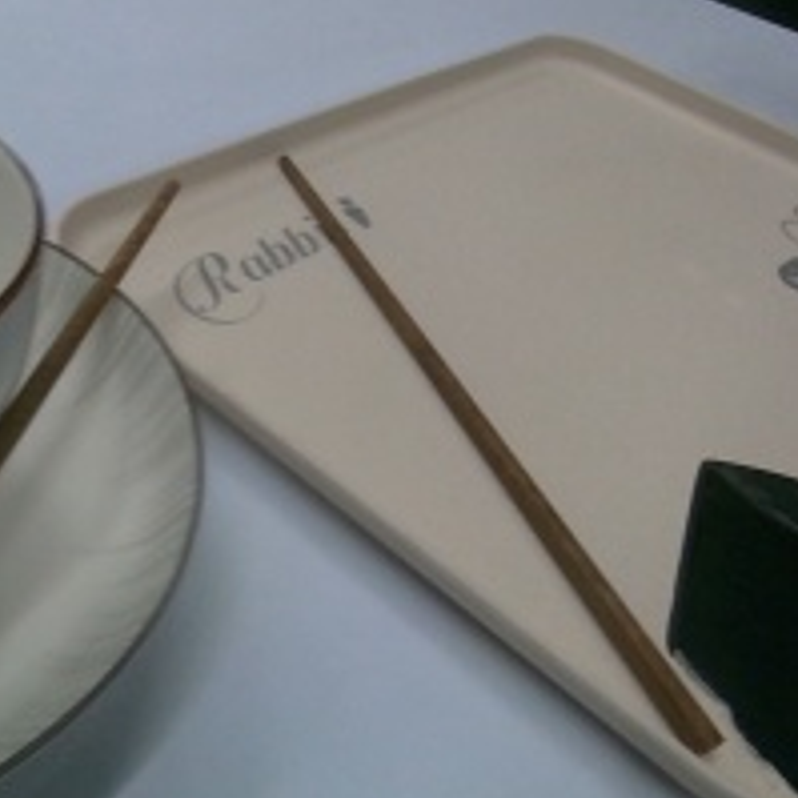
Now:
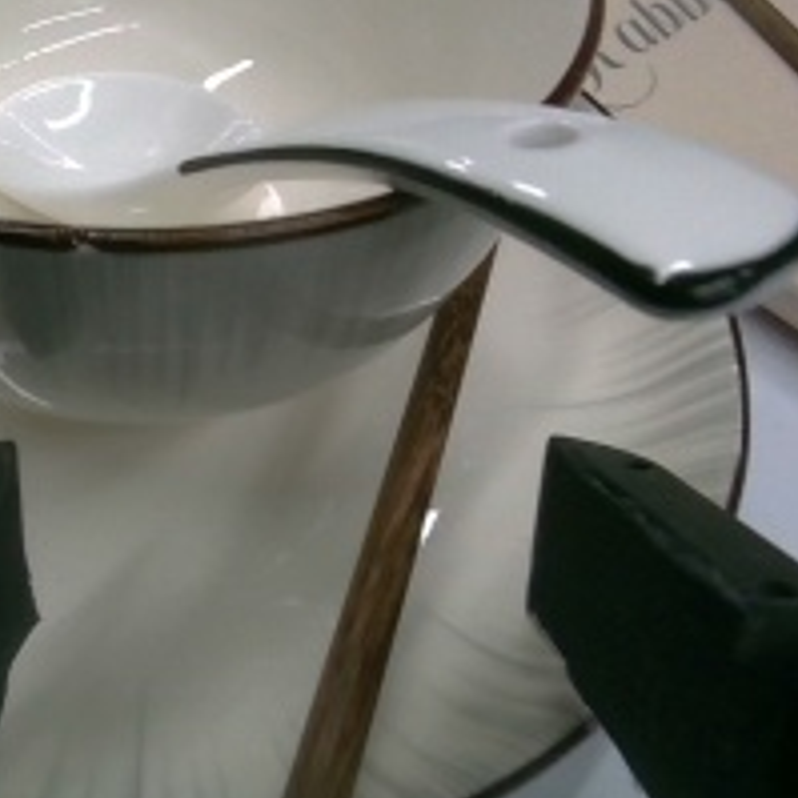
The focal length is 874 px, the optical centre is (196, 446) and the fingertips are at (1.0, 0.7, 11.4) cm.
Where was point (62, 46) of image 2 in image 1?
out of view
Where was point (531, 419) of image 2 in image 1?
[77, 561]
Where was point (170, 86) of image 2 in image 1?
out of view
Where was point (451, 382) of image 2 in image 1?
out of view
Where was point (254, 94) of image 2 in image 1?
out of view
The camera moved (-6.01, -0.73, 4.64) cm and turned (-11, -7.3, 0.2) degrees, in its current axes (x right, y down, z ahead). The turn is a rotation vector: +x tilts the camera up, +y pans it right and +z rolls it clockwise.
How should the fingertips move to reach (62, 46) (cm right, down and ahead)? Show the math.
In image 1: out of view, so can't triangulate
Depth ≈ 15.0 cm
Right of the camera = (x − centre x) × depth ÷ focal length = (62 − 196) × 15.0 ÷ 874 = -2.3 cm
Down from the camera = (y − centre y) × depth ÷ focal length = (46 − 446) × 15.0 ÷ 874 = -6.9 cm
Offset = (right, down, depth) − fingertips = (-2.3, -6.9, 15.0) − (1.0, 0.7, 11.4) = (-3.3, -7.6, 3.6) cm
If I closed now, would that point be between the fingertips? no
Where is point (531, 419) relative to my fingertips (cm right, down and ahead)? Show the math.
In image 1: (77, 561)
Lens distortion: small
Without the rotation = (77, 561) rotated by (11, 7.3, -0.2) degrees = (190, 392)
Disparity in x = 190 − 531 = -341 px
Pixels from centre = 190 − 196 = -6 px
Depth = (focal length × move right − pixels from centre × move ahead) ÷ disparity = (874 × (-6.01) − (-6) × 4.64) ÷ (-341) = (-5252.74 − (-27.84)) ÷ (-341) = -5224.9 ÷ (-341) = 15.3 cm
Right of the camera = (x − centre x) × depth ÷ focal length = (531 − 196) × 15.3 ÷ 874 = 5.9 cm
Down from the camera = (y − centre y) × depth ÷ focal length = (419 − 446) × 15.3 ÷ 874 = -0.5 cm
Offset = (right, down, depth) − fingertips = (5.9, -0.5, 15.3) − (1.0, 0.7, 11.4) = (4.9, -1.2, 3.9) cm
If I closed now, would that point be between the fingertips? no
